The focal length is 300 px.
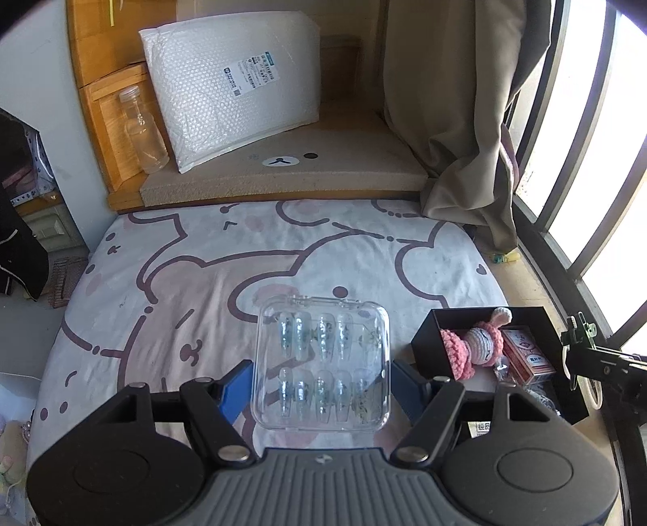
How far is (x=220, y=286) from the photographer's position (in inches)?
15.90

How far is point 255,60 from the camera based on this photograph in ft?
1.566

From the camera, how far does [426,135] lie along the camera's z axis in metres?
0.578

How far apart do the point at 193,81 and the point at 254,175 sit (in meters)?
0.235

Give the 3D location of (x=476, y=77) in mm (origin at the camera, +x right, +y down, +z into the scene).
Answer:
(264, -374, 365)

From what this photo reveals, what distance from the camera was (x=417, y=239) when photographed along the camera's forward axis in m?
0.498

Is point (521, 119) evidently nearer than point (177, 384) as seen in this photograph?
No

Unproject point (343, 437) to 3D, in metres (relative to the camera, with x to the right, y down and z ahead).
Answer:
(0.021, 0.142, 0.280)

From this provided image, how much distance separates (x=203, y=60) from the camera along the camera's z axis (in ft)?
1.337

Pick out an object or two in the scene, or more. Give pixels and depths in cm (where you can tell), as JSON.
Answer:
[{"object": "clear nail case", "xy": [323, 364]}, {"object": "pink crochet doll", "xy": [473, 343], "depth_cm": 32.2}, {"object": "cartoon-print bed sheet", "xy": [181, 291], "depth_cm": 39.4}]

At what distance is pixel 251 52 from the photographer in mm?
461

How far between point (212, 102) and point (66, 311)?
45.9cm

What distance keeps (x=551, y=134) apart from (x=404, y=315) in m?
0.489

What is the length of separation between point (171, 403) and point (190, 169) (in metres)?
0.538

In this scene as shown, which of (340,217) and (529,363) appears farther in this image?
(340,217)

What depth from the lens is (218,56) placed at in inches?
16.58

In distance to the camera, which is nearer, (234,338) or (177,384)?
(177,384)

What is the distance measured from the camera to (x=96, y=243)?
1.831 feet
